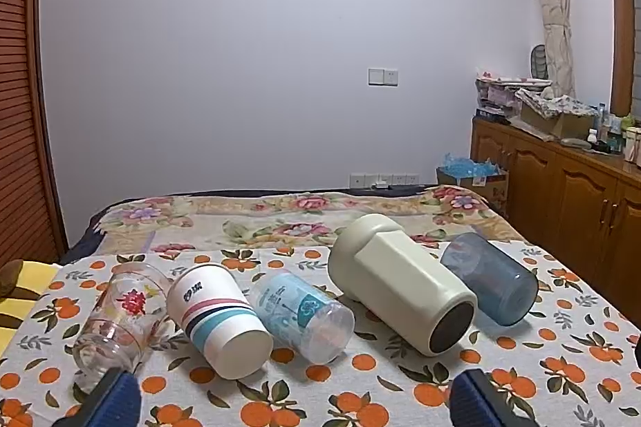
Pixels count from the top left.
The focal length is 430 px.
Which side, right or left, should the arm veer to avoid clipping the white striped cup @ (221,320)? -> Right.
Would cropping away the left half of the photo leave the blue-grey cup @ (491,276) in it? -> Yes.
From the camera's view, which side of the white striped cup @ (221,320) should you push, left or right, to slide it toward the big cream cup @ (401,293)? -> Left.
Was the camera aimed too far right to have the blue-grey cup @ (491,276) centred? -> No.
